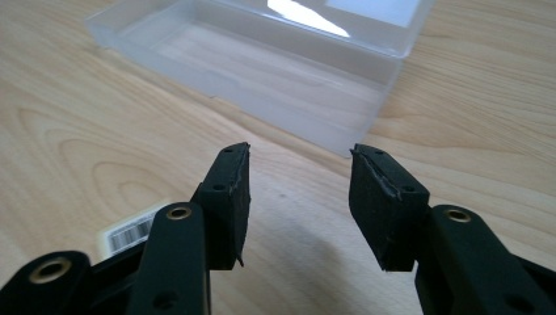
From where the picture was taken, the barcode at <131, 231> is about 0.13 metres away.
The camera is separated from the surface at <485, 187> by 0.14 metres.
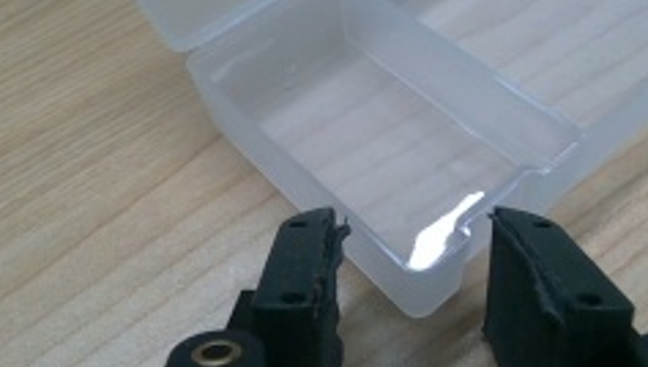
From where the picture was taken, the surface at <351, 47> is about 0.15 metres away.
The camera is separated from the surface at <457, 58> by 0.13 metres.
